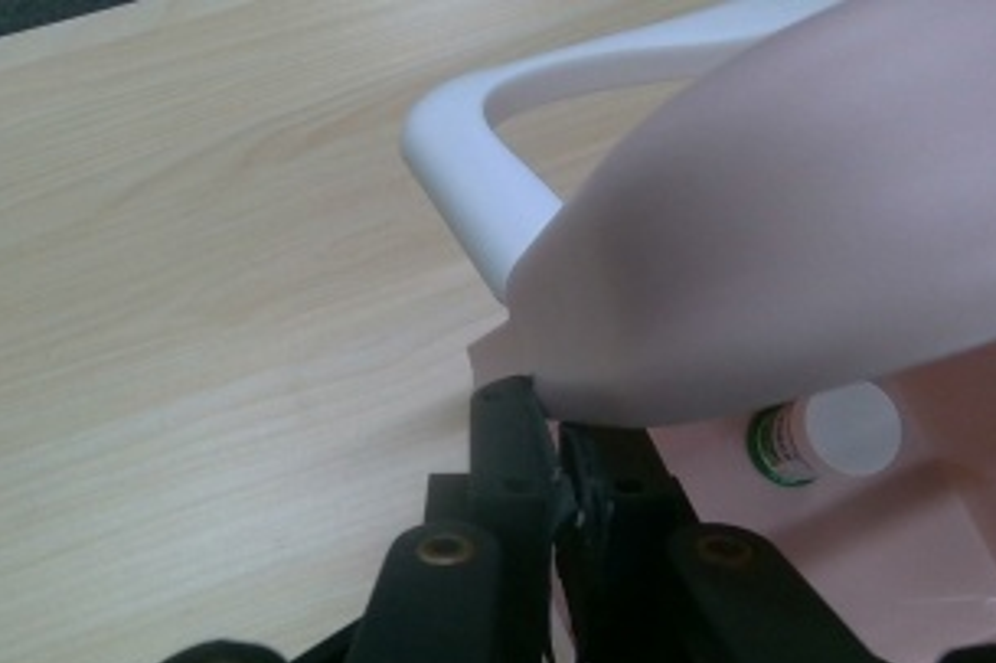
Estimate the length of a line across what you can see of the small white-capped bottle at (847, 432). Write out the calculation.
Real span ≈ 6.2 cm
Opposite edges: (753, 456), (899, 420)
Span in pixels = √((899 - 753)² + (456 - 420)²) = 150 px
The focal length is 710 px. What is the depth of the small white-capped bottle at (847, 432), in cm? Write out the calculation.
Distance from the camera = focal length · real span / span in pixels = 710 · 6.2 / 150 = 29.3 cm
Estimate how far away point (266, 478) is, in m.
0.321
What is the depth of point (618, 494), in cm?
7.9
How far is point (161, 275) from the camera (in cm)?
34.1
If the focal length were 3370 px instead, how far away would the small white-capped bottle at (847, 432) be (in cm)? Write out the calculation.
Distance from the camera = focal length · real span / span in pixels = 3370 · 6.2 / 150 = 139.3 cm
